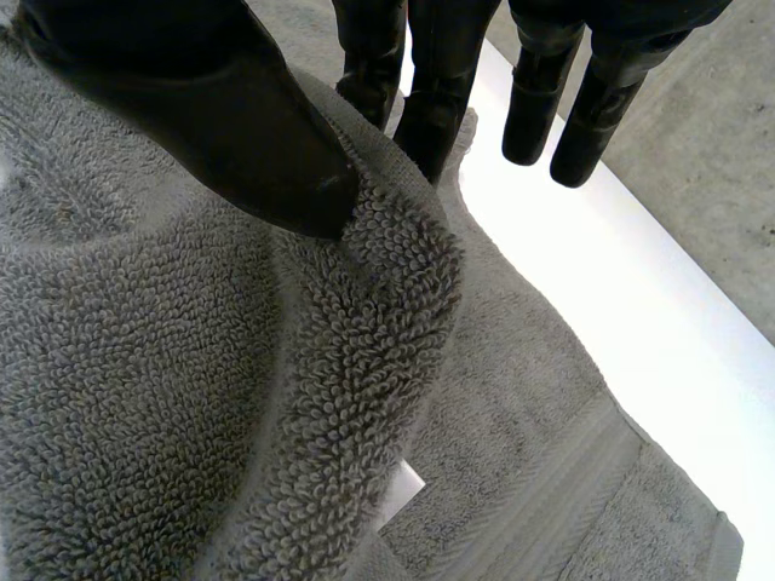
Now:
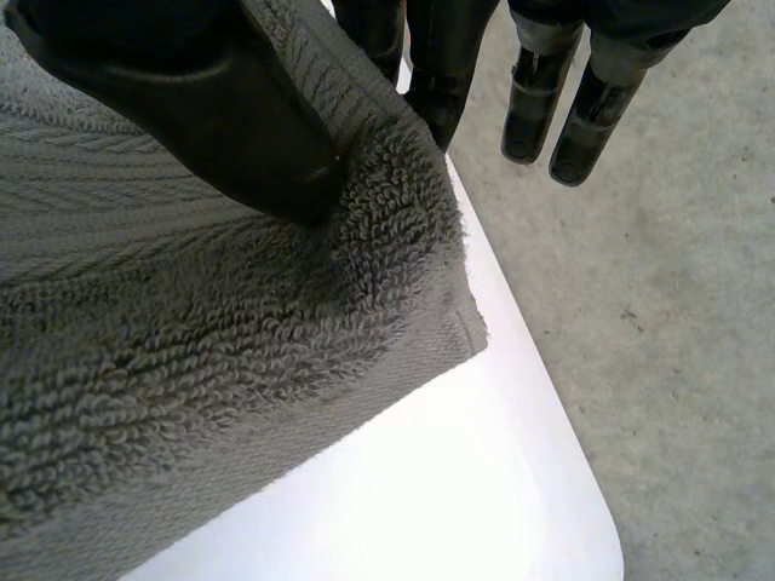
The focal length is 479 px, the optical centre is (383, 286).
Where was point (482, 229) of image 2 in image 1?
[734, 305]
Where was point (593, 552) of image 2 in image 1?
out of view
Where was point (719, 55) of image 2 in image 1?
out of view
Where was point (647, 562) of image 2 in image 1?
out of view
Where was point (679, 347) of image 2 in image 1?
out of view
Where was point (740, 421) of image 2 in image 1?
out of view
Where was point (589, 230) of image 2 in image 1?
out of view
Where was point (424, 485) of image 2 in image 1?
out of view
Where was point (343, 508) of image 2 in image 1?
out of view
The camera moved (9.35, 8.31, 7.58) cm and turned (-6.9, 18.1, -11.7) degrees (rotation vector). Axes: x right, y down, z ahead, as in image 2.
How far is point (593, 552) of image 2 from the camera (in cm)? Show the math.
Same point in image 1: out of view, so can't triangulate
Depth by eye ≈ 44.5 cm
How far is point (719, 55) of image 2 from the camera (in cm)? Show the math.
Same point in image 1: out of view, so can't triangulate
Depth by eye ≈ 45.0 cm
